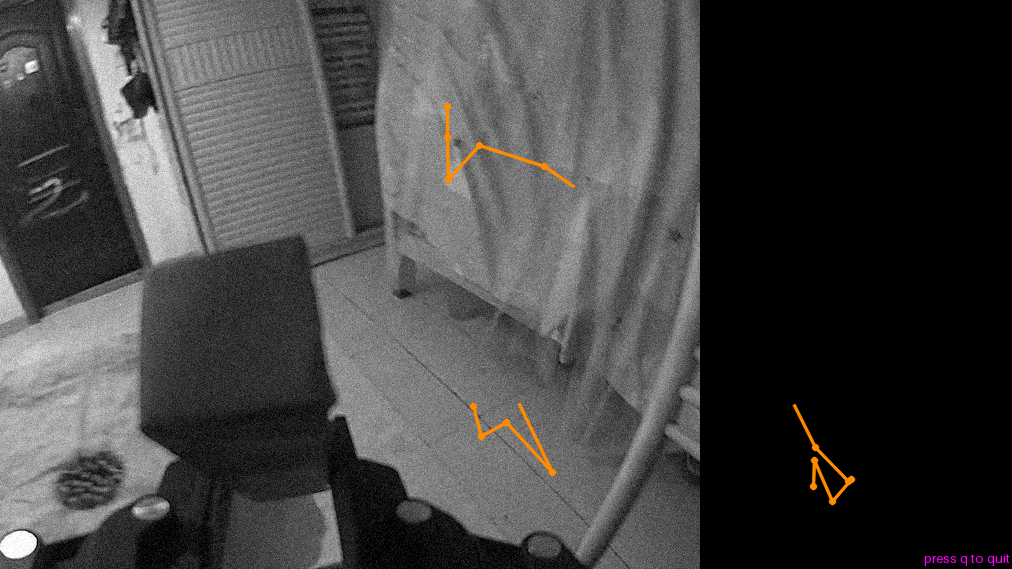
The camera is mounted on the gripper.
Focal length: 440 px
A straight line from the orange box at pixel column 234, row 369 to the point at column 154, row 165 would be 2.6 m long.
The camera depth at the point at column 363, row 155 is 2.3 m.
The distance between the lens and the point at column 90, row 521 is 0.2 m.
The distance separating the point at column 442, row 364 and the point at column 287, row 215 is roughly 1.1 m.
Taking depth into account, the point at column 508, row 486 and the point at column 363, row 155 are 1.8 m apart.
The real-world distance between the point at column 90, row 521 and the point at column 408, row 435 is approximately 1.1 m.
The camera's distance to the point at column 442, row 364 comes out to 1.4 m.
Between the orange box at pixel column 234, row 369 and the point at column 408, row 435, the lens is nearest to the orange box at pixel column 234, row 369.
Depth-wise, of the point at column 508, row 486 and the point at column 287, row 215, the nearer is the point at column 508, row 486.
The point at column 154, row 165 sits 2.3 m from the camera.
